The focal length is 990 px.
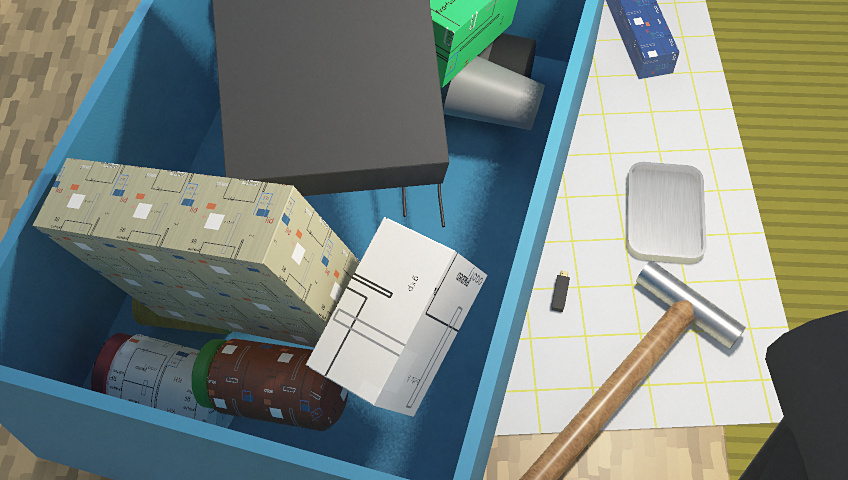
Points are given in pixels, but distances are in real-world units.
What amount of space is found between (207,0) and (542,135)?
382mm

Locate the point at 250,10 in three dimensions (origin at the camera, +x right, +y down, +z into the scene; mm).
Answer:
(-145, -192, 830)

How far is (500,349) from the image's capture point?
722mm

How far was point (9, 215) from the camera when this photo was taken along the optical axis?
1049mm

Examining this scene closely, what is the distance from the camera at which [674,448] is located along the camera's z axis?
911 mm

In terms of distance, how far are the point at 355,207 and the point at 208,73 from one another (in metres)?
0.21

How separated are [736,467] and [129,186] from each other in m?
1.43

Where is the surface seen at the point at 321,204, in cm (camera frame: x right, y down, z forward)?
(-10.8, -3.7, 104.6)

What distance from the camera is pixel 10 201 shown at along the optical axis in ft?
3.47

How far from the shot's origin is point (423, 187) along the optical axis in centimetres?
105.5

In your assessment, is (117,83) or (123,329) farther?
(123,329)

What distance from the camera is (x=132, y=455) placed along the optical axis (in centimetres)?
79.8

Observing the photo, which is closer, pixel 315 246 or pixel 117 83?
pixel 315 246

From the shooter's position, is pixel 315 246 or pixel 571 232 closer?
pixel 315 246

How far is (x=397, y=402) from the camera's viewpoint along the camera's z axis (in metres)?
0.76

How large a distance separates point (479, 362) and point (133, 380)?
1.047ft

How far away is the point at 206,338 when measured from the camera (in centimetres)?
96.9
